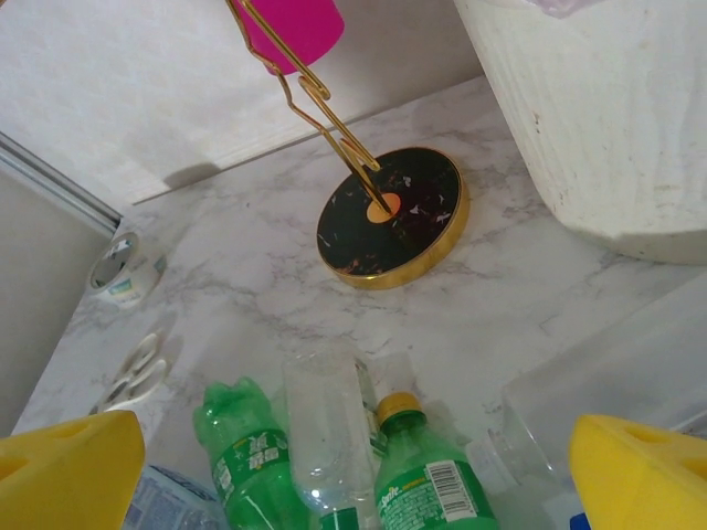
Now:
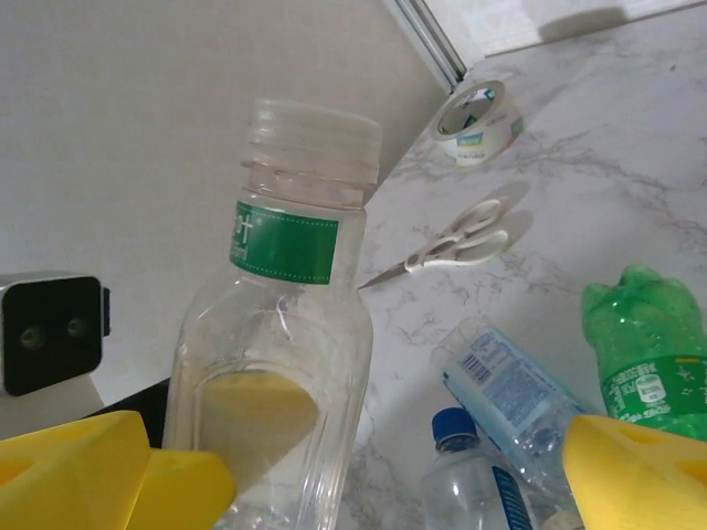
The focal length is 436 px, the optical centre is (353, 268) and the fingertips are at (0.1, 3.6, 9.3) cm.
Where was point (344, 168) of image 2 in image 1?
out of view
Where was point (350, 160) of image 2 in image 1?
out of view
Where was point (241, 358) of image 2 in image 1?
out of view
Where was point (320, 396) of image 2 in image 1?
out of view
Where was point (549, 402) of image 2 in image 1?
[182, 515]
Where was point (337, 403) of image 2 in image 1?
out of view
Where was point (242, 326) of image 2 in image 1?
out of view
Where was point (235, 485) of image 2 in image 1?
out of view
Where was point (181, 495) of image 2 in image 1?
out of view
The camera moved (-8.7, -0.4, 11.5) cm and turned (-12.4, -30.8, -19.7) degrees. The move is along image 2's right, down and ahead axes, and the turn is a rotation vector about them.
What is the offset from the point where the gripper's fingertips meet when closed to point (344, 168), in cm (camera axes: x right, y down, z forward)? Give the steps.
Same point in image 1: out of view, so can't triangulate
Depth by eye ≈ 12.4 cm
Right of the camera = (x - centre x) · depth / focal length = (344 - 353) · 12.4 / 436 = -0.3 cm
Down from the camera = (y - centre y) · depth / focal length = (168 - 268) · 12.4 / 436 = -2.8 cm
From the fingertips = (right, down, depth) - fingertips = (-0.3, -2.8, 12.4) - (0.1, 3.6, 9.3) = (-0.4, -6.4, 3.1) cm
Between the fingers? no
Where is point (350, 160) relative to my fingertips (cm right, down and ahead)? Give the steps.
Same point in image 1: out of view, so can't triangulate
Depth by eye ≈ 12.4 cm
Right of the camera = (x - centre x) · depth / focal length = (350 - 353) · 12.4 / 436 = -0.1 cm
Down from the camera = (y - centre y) · depth / focal length = (160 - 268) · 12.4 / 436 = -3.1 cm
From the fingertips = (right, down, depth) - fingertips = (-0.1, -3.1, 12.4) - (0.1, 3.6, 9.3) = (-0.2, -6.7, 3.1) cm
Between the fingers? no
